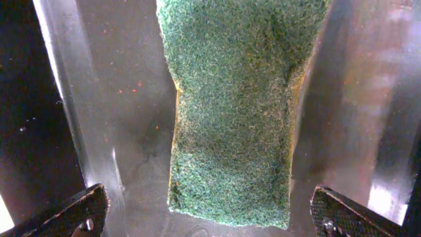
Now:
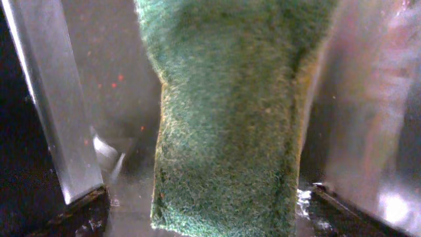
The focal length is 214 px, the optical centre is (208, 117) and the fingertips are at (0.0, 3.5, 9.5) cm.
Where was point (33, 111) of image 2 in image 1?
[62, 112]
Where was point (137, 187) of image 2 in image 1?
[147, 183]
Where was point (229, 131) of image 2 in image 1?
[234, 130]
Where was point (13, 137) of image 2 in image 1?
[47, 135]
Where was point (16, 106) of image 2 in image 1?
[49, 108]
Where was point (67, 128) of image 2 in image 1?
[89, 128]
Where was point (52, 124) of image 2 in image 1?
[77, 123]
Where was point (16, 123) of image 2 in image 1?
[48, 124]
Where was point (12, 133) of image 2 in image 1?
[45, 134]
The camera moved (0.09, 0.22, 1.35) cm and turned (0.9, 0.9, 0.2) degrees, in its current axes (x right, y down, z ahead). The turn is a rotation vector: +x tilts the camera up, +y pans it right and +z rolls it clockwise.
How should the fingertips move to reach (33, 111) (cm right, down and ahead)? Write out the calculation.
In image 1: (62, 112)
Lens distortion: small
With the camera's turn undone = (62, 112) rotated by (-0.9, -0.9, -0.2) degrees = (57, 116)
Disparity in x = 57 - 33 = 24 px
Pixels from centre = 57 - 208 = -151 px
Depth = (focal length * move right - pixels from centre * move ahead) / disparity = (214 * 0.09 - (-151) * 1.35) / 24 = (19.26 - (-203.85)) / 24 = 223.11 / 24 = 9.3 cm
Right of the camera = (x - centre x) * depth / focal length = (33 - 208) * 9.3 / 214 = -7.6 cm
Down from the camera = (y - centre y) * depth / focal length = (111 - 117) * 9.3 / 214 = -0.3 cm
From the fingertips = (right, down, depth) - fingertips = (-7.6, -0.3, 9.3) - (0.0, 3.5, 9.5) = (-7.6, -3.8, -0.2) cm
Between the fingers? no
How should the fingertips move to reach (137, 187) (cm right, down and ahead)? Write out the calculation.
In image 1: (147, 183)
Lens distortion: small
With the camera's turn undone = (147, 183) rotated by (-0.9, -0.9, -0.2) degrees = (143, 187)
Disparity in x = 143 - 137 = 6 px, too small to triangulate
Depth ≈ 10.7 cm
Right of the camera = (x - centre x) * depth / focal length = (137 - 208) * 10.7 / 214 = -3.5 cm
Down from the camera = (y - centre y) * depth / focal length = (187 - 117) * 10.7 / 214 = 3.5 cm
From the fingertips = (right, down, depth) - fingertips = (-3.5, 3.5, 10.7) - (0.0, 3.5, 9.5) = (-3.5, 0.0, 1.2) cm
Between the fingers? maybe
